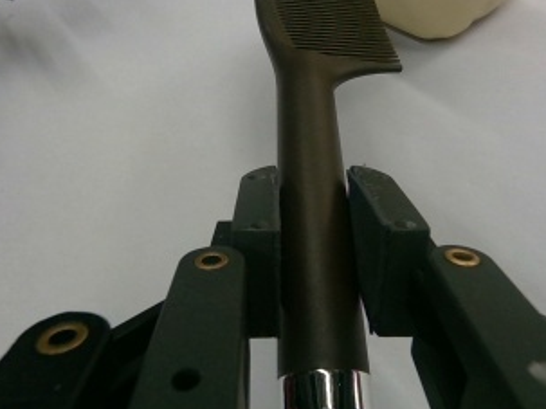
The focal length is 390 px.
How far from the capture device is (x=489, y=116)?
19.3 cm

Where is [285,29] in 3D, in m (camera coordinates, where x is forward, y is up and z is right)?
(0.143, 0.064, 0.005)

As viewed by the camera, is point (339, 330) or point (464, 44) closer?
point (339, 330)

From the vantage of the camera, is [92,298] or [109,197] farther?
[109,197]

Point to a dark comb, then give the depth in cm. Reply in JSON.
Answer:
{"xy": [314, 173], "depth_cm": 9.4}

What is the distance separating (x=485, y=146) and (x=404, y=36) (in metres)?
0.098

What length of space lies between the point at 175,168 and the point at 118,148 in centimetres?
4.5

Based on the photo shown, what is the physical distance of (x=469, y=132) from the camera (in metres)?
0.190

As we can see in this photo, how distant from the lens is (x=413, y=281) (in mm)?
74

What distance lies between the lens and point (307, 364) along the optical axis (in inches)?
2.72

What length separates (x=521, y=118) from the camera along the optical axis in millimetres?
189

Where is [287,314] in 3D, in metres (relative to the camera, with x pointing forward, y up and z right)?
(0.077, -0.022, 0.003)

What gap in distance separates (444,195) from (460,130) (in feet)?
0.135

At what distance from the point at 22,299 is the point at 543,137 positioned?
258 mm

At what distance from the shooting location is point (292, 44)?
0.450ft

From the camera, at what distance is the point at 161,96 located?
0.256 metres

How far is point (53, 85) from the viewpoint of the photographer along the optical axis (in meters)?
0.288

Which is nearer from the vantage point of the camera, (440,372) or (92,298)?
(440,372)
